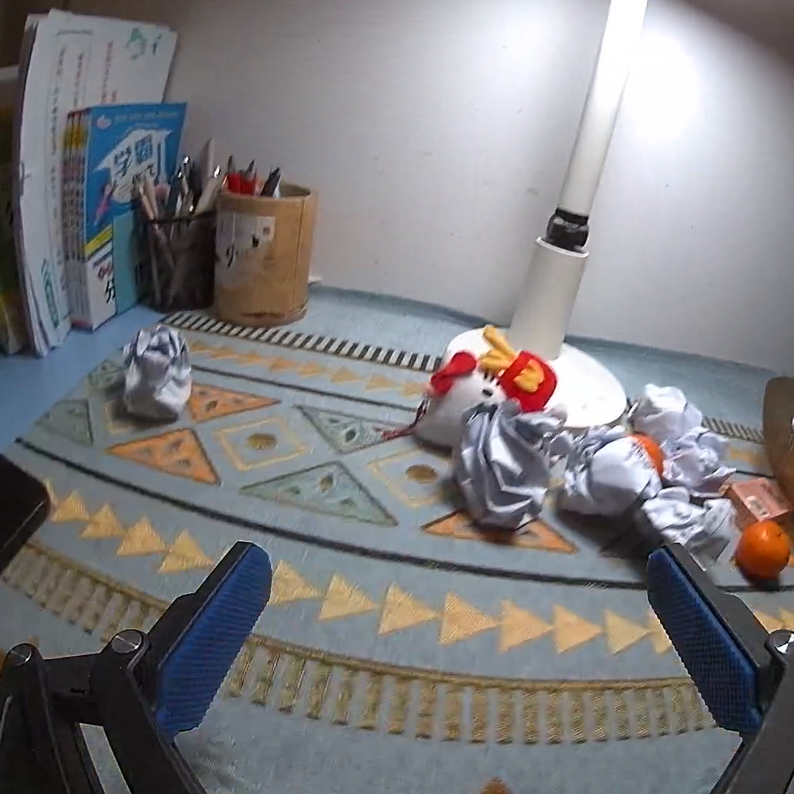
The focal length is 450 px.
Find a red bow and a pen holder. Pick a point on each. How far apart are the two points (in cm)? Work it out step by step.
Red bow: at (462, 365), depth ≈ 27.1 cm
Pen holder: at (263, 236), depth ≈ 33.1 cm
Offset in the image plane ≈ 20.3 cm
Depth offset = 33.1 − 27.1 = 6.0 cm
Straight-line distance = √(offset in the image plane² + depth offset²) = √(20.3² + 6.0²) = 21.2 cm
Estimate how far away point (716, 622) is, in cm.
7.3
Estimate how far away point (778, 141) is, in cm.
32.1
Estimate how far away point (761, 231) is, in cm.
38.0
